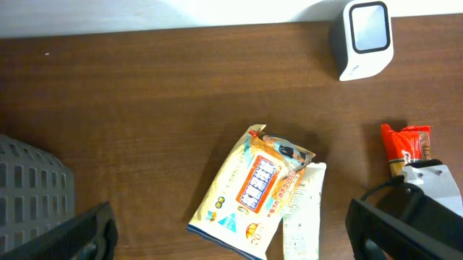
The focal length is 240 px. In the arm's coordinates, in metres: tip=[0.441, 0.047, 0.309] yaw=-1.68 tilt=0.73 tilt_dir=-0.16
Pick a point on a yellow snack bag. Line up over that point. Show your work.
Yellow snack bag: at (236, 217)
Going straight down, the gripper lands at: (223, 200)
Offset right in the image ≈ 0.022 m
Offset up in the image ≈ -0.027 m
Image right, in the arm's axes = (cos(yaw), sin(yaw)) = (cos(-1.68), sin(-1.68)) = (-0.109, -0.994)
Image up, in the arm's axes = (-sin(yaw), cos(yaw)) = (0.994, -0.109)
Move = offset right × image right + offset up × image up = 0.022 × (-0.109, -0.994) + (-0.027) × (0.994, -0.109) = (-0.029, -0.019) m
Goal = tip + move = (0.441, 0.047) + (-0.029, -0.019) = (0.412, 0.028) m
Distance to move = √((-0.029)² + (-0.019)²) = 0.035 m
Lined up before the move (within 0.02 m)? 0.035 ≥ 0.02, so no
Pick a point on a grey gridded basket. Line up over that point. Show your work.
Grey gridded basket: at (36, 178)
Going straight down, the gripper lands at: (223, 200)
Offset right in the image ≈ -0.240 m
Offset up in the image ≈ 0.025 m
Image right, in the arm's axes = (cos(yaw), sin(yaw)) = (cos(-1.68), sin(-1.68)) = (-0.109, -0.994)
Image up, in the arm's axes = (-sin(yaw), cos(yaw)) = (0.994, -0.109)
Move = offset right × image right + offset up × image up = -0.240 × (-0.109, -0.994) + 0.025 × (0.994, -0.109) = (0.051, 0.236) m
Goal = tip + move = (0.441, 0.047) + (0.051, 0.236) = (0.492, 0.283) m
Distance to move = √(0.051² + 0.236²) = 0.241 m
Lined up before the move (within 0.02 m)? 0.241 ≥ 0.02, so no
